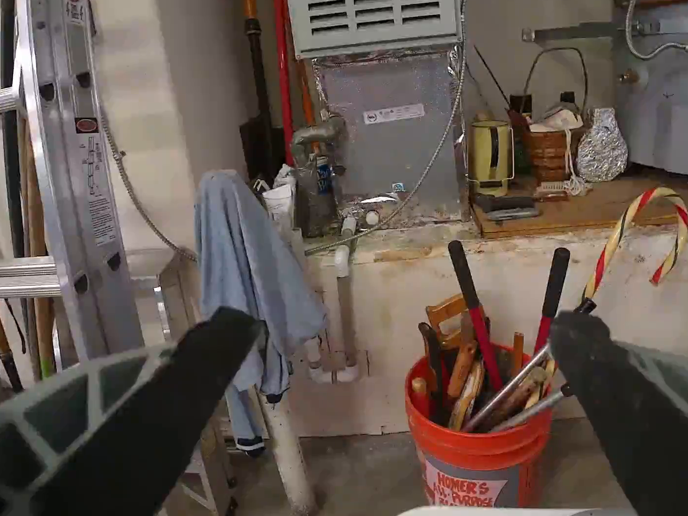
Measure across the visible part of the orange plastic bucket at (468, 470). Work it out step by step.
Actual span ≈ 26.9 cm
Edges: (409, 427), (542, 451)
Apparent span = √((542 - 409)² + (451 - 427)²) = 135 px
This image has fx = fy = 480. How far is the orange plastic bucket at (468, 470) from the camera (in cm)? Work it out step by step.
Distance from the camera = focal length · actual span / apparent span = 480 · 26.9 / 135 = 95.6 cm
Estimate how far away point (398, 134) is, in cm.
122.0
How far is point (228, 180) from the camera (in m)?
0.798
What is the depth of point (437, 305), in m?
1.069
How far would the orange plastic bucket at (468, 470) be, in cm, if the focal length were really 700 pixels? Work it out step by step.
Distance from the camera = focal length · actual span / apparent span = 700 · 26.9 / 135 = 139.5 cm
